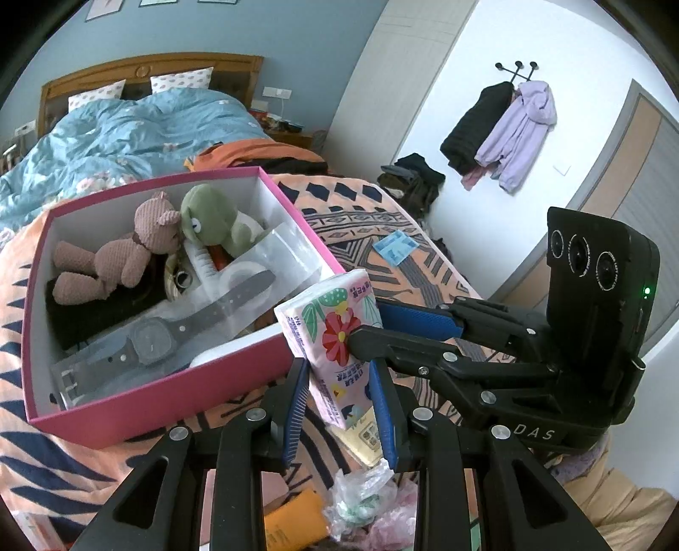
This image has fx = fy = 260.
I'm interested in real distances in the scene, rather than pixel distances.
**What's the length of the vector from point (425, 427) to point (195, 191)?**
around 278 millimeters

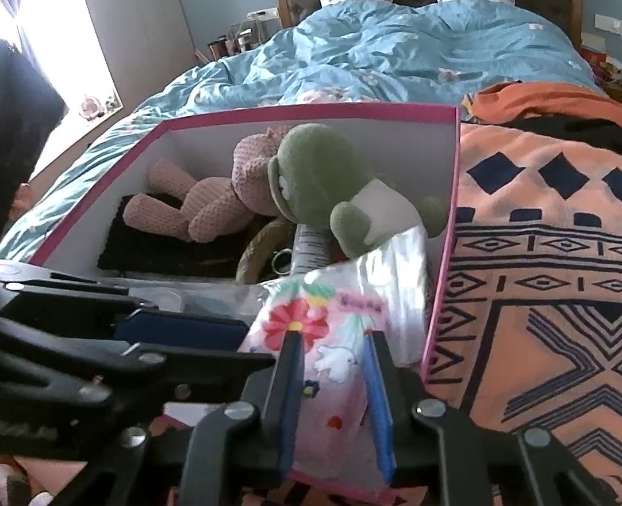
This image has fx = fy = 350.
**What's the length of the vector from point (427, 423) to point (281, 194)?**
around 184 millimeters

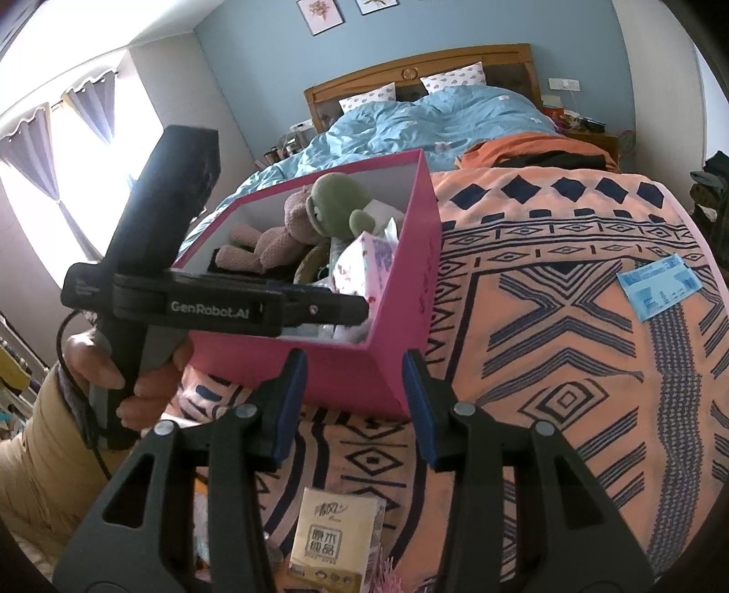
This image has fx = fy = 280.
**What's the length of the vector from point (271, 106) to point (419, 116)?**
around 1669 millimeters

